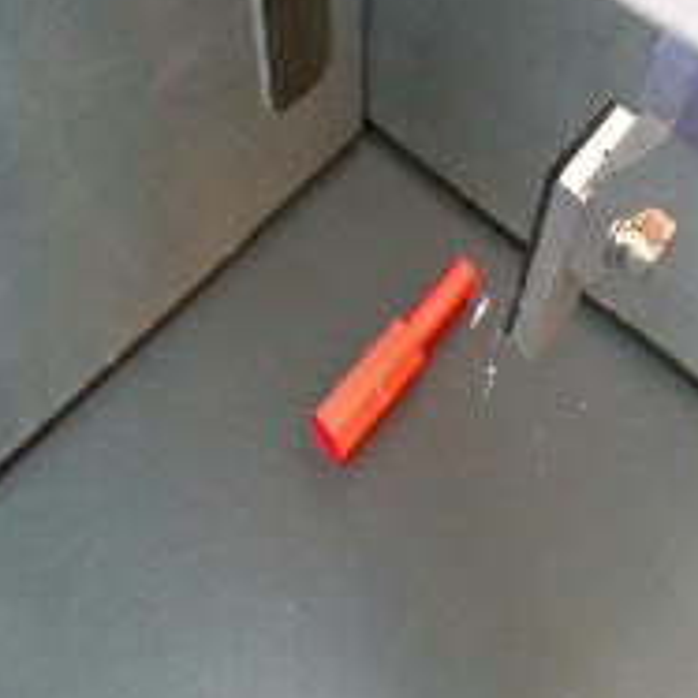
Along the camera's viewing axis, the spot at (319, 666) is 0.232 meters out.
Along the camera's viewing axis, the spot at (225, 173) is 0.317 meters out.
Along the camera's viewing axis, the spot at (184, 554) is 0.256 meters out.
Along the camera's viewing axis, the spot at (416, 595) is 0.241 meters out.
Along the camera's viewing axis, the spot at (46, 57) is 0.271 meters out.
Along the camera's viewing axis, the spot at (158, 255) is 0.302 meters out.
